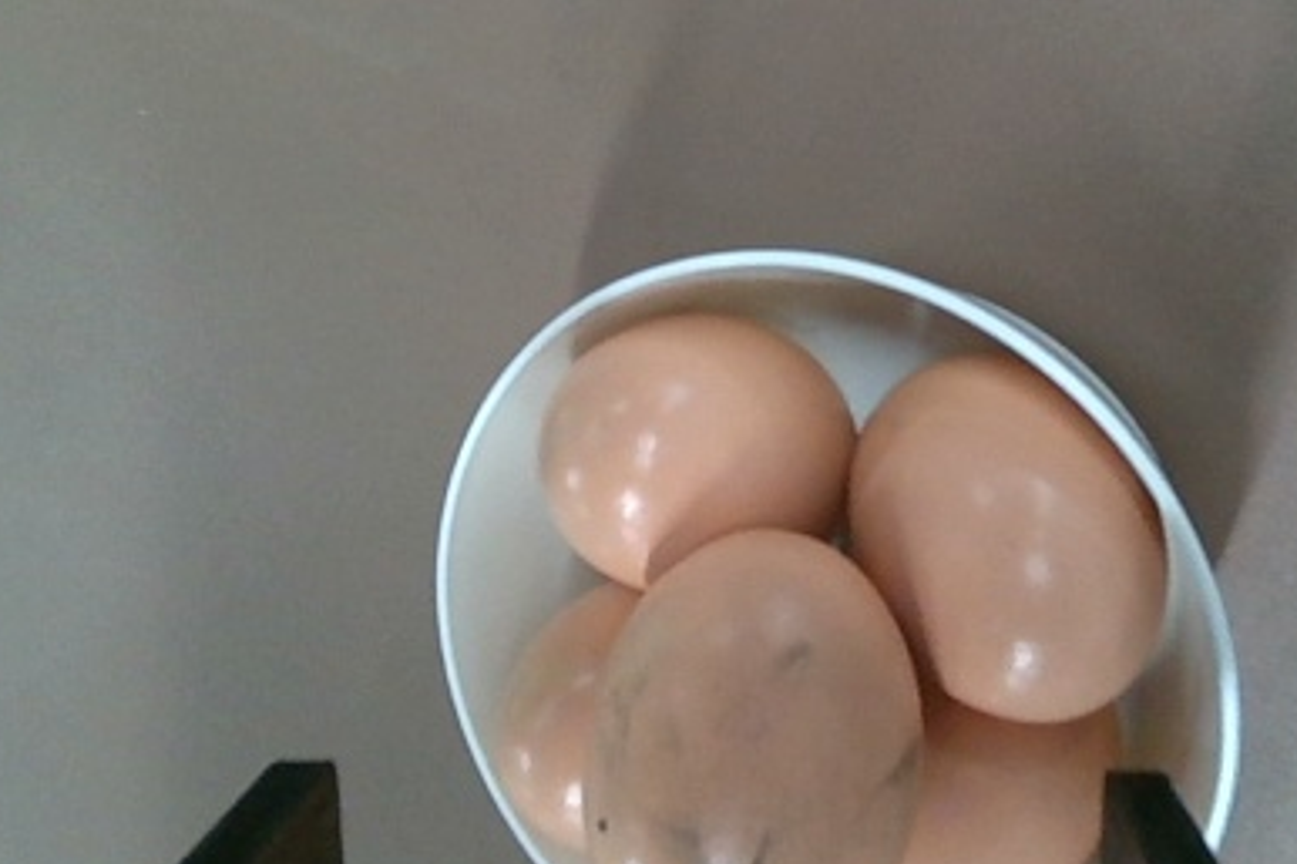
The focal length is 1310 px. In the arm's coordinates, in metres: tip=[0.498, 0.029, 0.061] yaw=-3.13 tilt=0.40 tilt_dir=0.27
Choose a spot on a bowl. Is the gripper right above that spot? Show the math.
Bowl: at (871, 321)
Where the gripper would land: (732, 798)
Offset right in the picture ~ 0.008 m
Offset up in the picture ~ 0.055 m
Picture right, in the arm's axes = (cos(yaw), sin(yaw)) = (cos(-3.13), sin(-3.13)) = (-1.000, -0.012)
Picture up, in the arm's axes = (-sin(yaw), cos(yaw)) = (0.012, -1.000)
Move = offset right * picture right + offset up * picture up = 0.008 * (-1.000, -0.012) + 0.055 * (0.012, -1.000) = (-0.007, -0.055) m
New position = tip + move = (0.498, 0.029) + (-0.007, -0.055) = (0.491, -0.026) m
Length of the move = sqrt((-0.007)**2 + (-0.055)**2) = 0.055 m
Lined up (within 0.02 m)? 0.055 >= 0.02, so no
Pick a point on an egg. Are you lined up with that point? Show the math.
Egg: at (754, 774)
Where the gripper would land: (732, 798)
Offset right in the picture ~ 0.011 m
Offset up in the picture ~ 0.015 m
Picture right, in the arm's axes = (cos(yaw), sin(yaw)) = (cos(-3.13), sin(-3.13)) = (-1.000, -0.012)
Picture up, in the arm's axes = (-sin(yaw), cos(yaw)) = (0.012, -1.000)
Move = offset right * picture right + offset up * picture up = 0.011 * (-1.000, -0.012) + 0.015 * (0.012, -1.000) = (-0.011, -0.015) m
New position = tip + move = (0.498, 0.029) + (-0.011, -0.015) = (0.487, 0.014) m
Length of the move = sqrt((-0.011)**2 + (-0.015)**2) = 0.019 m
Lined up (within 0.02 m)? 0.019 < 0.02, so yes
